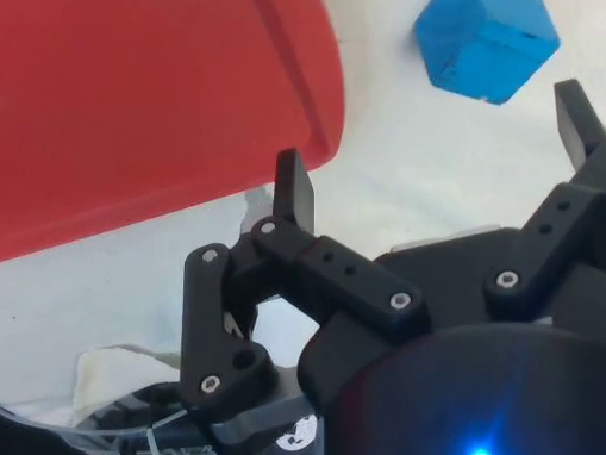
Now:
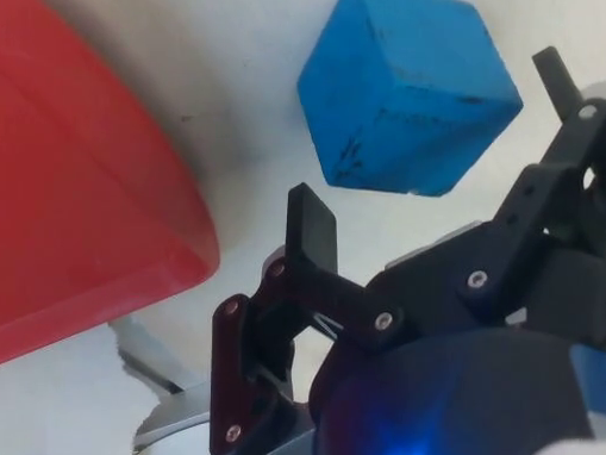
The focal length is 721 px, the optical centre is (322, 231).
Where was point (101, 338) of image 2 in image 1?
[236, 205]
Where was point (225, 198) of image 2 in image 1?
[347, 105]
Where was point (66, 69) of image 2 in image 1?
out of view
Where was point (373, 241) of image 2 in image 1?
[439, 157]
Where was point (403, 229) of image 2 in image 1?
[462, 150]
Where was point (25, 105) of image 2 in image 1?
[249, 18]
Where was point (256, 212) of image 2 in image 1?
[365, 120]
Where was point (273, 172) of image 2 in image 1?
[383, 89]
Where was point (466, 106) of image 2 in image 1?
[526, 39]
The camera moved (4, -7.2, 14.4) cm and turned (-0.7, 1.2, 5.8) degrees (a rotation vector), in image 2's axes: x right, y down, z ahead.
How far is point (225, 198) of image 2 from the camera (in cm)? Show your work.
Match in image 1: (347, 105)
Lens distortion: small
Corrected for the turn = (347, 105) rotated by (0.7, -1.2, -5.8) degrees = (319, 95)
Parallax in y = 95 − 198 = -103 px
Pixels from centre = 95 − 231 = -136 px
Depth = (focal length × move down − pixels from centre × move ahead) / parallax = (721 × (-7.2) − (-136) × 14.4) / (-103) = (-5191.2 − (-1958.4)) / (-103) = -3232.8 / (-103) = 31.4 cm
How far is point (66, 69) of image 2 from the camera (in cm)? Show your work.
Match in image 1: out of view, so can't triangulate
Estimated depth ≈ 20.2 cm
